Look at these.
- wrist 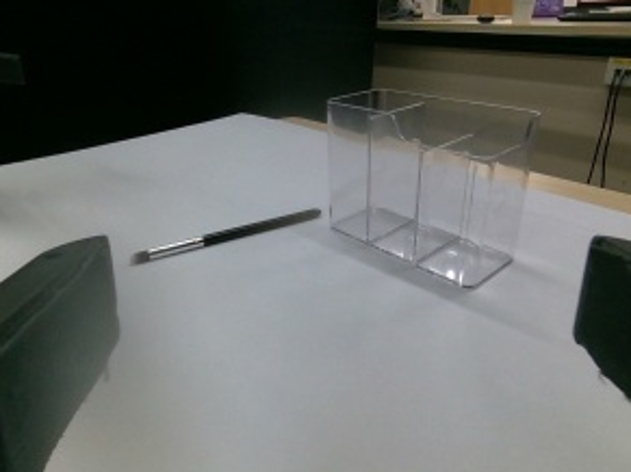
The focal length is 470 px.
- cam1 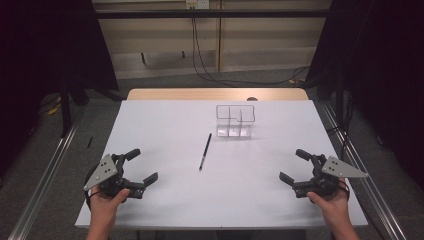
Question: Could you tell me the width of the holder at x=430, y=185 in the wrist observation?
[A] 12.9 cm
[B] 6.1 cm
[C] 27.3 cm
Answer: A

